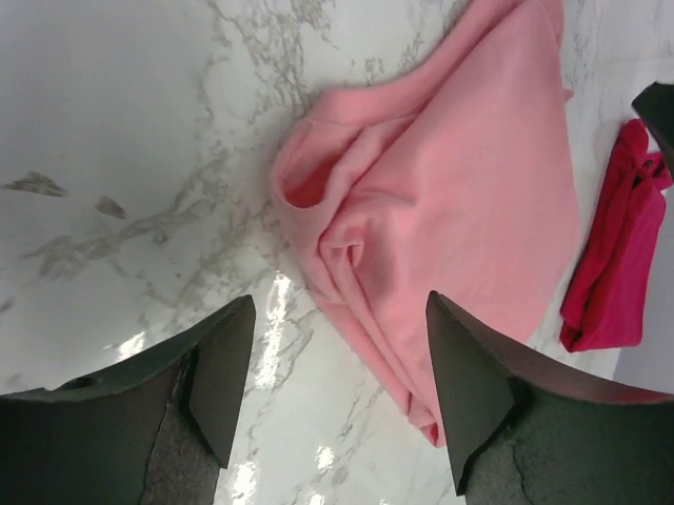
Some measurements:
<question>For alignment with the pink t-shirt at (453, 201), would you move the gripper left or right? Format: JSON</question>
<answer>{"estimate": "right"}</answer>
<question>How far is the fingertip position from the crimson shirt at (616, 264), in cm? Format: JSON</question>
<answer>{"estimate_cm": 37.6}</answer>
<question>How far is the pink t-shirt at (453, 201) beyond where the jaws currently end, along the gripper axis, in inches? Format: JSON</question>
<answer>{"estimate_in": 3.1}</answer>
